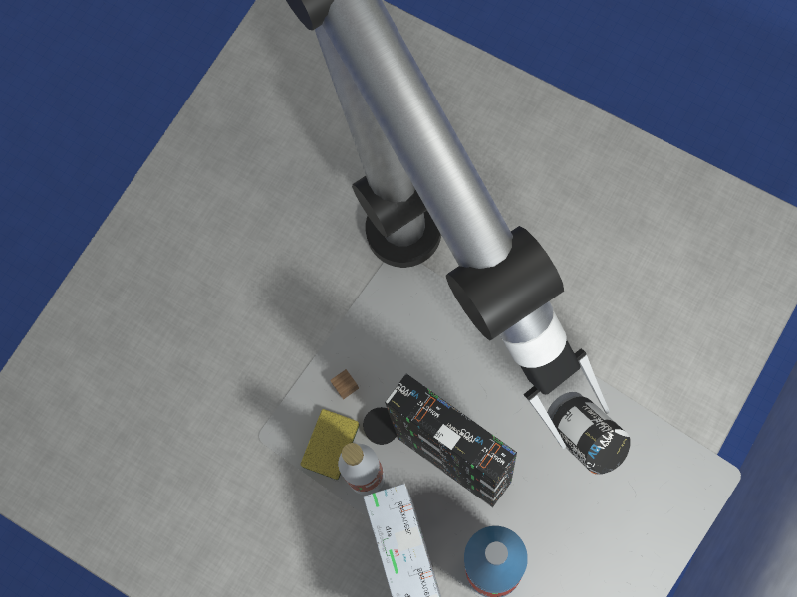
[request] Which would the camera see as farther away: the box located at x=450, y=440 or the cube located at x=344, y=384?
a) the cube
b) the box
[reply] a
[request] camera to the point at x=516, y=280 longer than camera to the cylinder located at x=379, y=426?
a) No
b) Yes
[reply] a
[request] Are the camera and the point at x=285, y=535 separated by more than 4.5 meters?
a) No
b) Yes
[reply] a
[request] From the camera, how far is the point at x=622, y=328?
a) 0.35 meters
b) 1.12 meters
c) 2.01 meters
d) 0.63 meters
[reply] c
[request] What is the range offset of the point at x=350, y=234 behind the bottle located at x=361, y=469?
a) 0.29 meters
b) 0.15 meters
c) 0.56 meters
[reply] a
[request] For this image, determine the depth of the point at x=458, y=586.
a) 2.90 meters
b) 1.91 meters
[reply] b
[request] What distance is the point at x=338, y=428 from the camera at?
a) 1.97 meters
b) 1.11 meters
[reply] a
[request] From where this photo was taken, how far away is the point at x=425, y=554?
a) 1.72 meters
b) 2.95 meters
c) 5.06 meters
[reply] a
